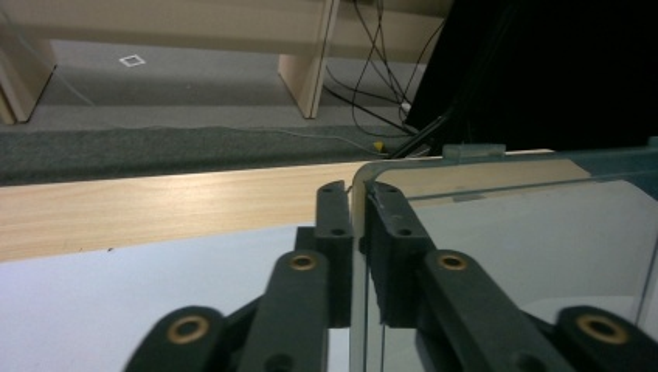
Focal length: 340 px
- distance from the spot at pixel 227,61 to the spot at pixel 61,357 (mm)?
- That's roughly 2135 mm.
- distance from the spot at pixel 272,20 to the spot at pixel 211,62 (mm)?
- That's roughly 793 mm.
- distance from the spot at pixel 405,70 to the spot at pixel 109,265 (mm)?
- That's roughly 1821 mm.
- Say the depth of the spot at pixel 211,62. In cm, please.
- 200.8 cm from the camera.
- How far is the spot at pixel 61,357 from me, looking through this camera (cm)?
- Somewhere near 17.5 cm.
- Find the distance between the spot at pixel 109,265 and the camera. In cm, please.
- 21.8 cm from the camera.
